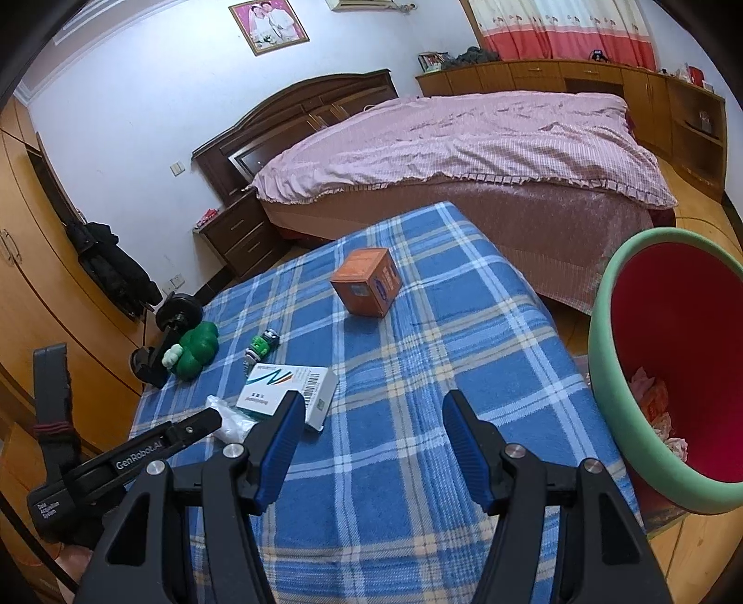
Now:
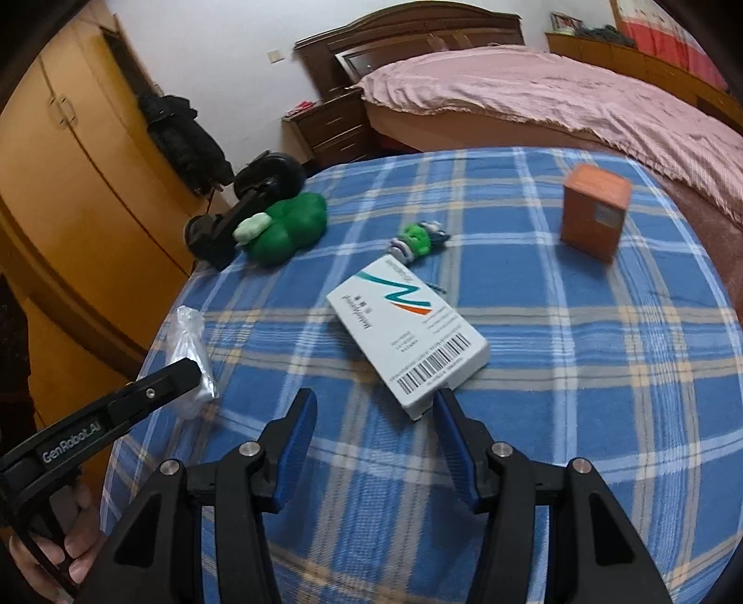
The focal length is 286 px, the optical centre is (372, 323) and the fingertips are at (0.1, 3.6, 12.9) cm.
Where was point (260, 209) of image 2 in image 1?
[176, 340]
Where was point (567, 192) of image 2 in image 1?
[333, 284]
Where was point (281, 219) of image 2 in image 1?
[189, 347]
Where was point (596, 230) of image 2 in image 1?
[360, 301]
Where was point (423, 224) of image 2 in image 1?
[265, 333]
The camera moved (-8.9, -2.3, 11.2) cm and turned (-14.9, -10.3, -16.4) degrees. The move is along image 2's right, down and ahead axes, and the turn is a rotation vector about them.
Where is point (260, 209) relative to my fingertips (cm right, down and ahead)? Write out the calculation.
Same point in image 1: (176, 340)
Lens distortion: too large to triangulate
Estimated depth ≈ 28.8 cm
Right of the camera ≈ -12.7 cm
Down from the camera ≈ -12.9 cm
Offset = (right, down, depth) - fingertips = (-12.7, -12.9, 28.8) - (0.1, 3.6, 12.9) = (-12.8, -16.5, 15.9) cm
Would closing now pinch that exact spot? no
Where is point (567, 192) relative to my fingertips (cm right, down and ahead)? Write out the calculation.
Same point in image 1: (333, 284)
Lens distortion: too large to triangulate
Estimated depth ≈ 13.2 cm
Right of the camera ≈ 12.0 cm
Down from the camera ≈ -8.1 cm
Offset = (right, down, depth) - fingertips = (12.0, -8.1, 13.2) - (0.1, 3.6, 12.9) = (11.9, -11.7, 0.3) cm
Would closing now pinch that exact spot? no
